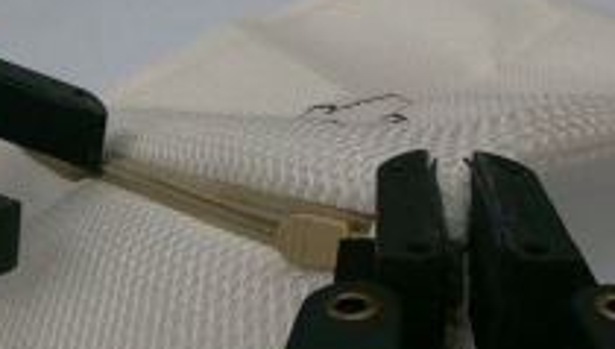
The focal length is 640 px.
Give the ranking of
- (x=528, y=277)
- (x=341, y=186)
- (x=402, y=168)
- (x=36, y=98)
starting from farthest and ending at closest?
1. (x=36, y=98)
2. (x=341, y=186)
3. (x=402, y=168)
4. (x=528, y=277)

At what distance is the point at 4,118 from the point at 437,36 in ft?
0.792

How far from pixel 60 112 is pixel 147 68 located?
7.37 inches

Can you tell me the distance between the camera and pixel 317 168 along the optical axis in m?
0.145

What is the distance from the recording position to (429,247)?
82 millimetres

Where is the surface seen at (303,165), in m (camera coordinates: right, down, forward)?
(0.000, -0.002, 0.149)

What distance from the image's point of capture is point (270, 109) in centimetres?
33.9

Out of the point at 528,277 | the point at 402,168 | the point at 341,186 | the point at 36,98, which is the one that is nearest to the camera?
the point at 528,277

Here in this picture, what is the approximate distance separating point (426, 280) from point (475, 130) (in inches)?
2.76

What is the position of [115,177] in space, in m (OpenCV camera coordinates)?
(-0.060, 0.001, 0.212)

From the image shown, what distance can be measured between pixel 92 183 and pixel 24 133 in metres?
0.025

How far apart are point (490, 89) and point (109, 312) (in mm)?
228

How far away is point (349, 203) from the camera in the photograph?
13.7 cm

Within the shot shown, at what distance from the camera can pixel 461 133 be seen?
0.140m

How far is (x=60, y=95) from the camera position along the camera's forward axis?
0.668 ft

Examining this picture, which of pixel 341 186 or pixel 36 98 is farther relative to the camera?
pixel 36 98

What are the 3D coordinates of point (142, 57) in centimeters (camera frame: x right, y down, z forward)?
(-9.8, -7.1, 40.3)

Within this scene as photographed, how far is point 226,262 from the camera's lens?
0.535 feet

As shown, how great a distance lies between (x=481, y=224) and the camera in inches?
3.70

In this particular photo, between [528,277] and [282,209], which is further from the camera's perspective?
[282,209]

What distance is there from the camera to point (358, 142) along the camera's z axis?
149 millimetres

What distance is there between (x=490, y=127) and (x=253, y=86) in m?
0.229
